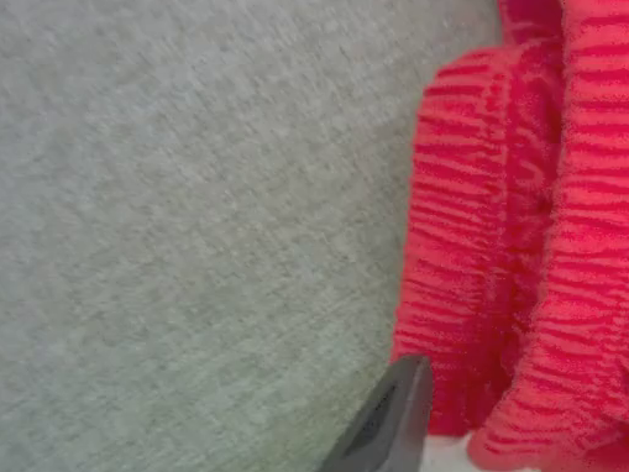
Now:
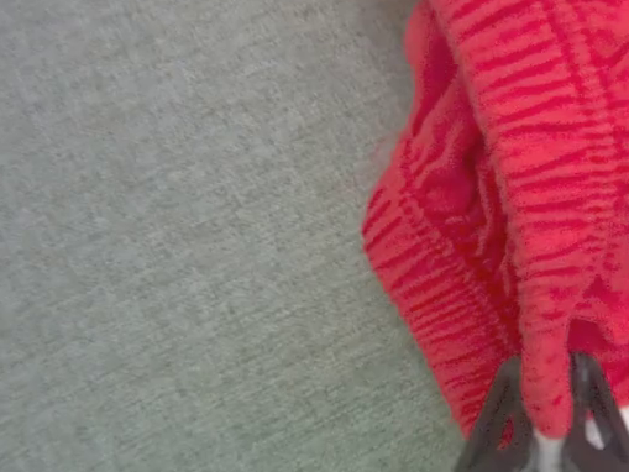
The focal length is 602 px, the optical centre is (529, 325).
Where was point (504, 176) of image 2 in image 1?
moved
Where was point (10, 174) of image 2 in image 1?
out of view
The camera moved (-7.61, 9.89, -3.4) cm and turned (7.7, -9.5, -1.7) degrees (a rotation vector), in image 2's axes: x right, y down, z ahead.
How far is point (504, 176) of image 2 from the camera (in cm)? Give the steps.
Same point in image 1: it moved, so can't triangulate
Depth ≈ 9.9 cm
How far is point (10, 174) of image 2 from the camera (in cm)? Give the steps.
Same point in image 1: out of view, so can't triangulate
Depth ≈ 12.5 cm
